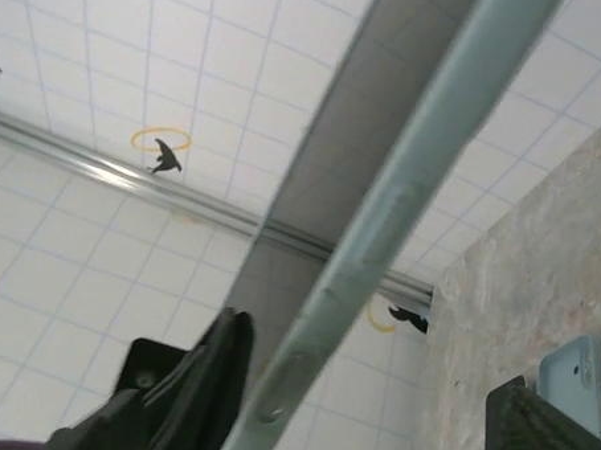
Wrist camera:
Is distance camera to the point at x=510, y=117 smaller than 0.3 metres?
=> nope
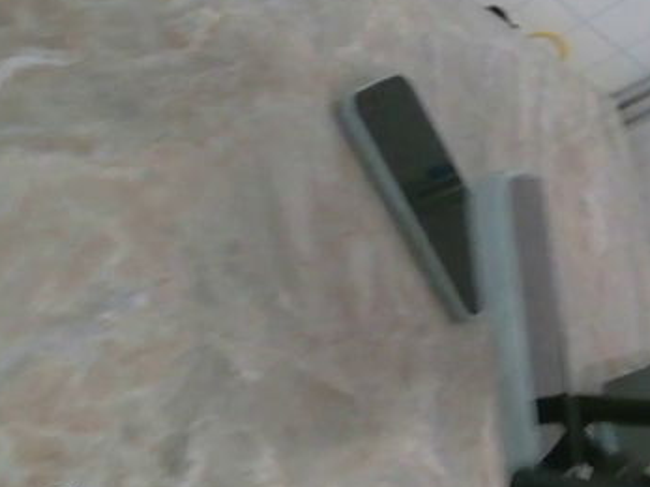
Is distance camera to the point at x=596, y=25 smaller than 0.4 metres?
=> nope
